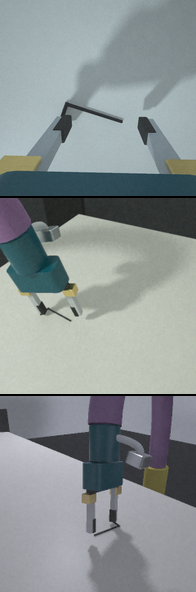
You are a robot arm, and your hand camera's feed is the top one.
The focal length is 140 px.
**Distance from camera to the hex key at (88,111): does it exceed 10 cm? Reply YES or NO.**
YES

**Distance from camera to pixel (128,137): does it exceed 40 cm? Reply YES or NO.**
NO

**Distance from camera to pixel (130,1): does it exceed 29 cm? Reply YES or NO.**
NO

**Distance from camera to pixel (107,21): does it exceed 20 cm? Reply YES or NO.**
NO

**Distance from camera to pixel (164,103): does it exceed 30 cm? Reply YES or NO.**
NO

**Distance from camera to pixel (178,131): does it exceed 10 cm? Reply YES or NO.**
YES

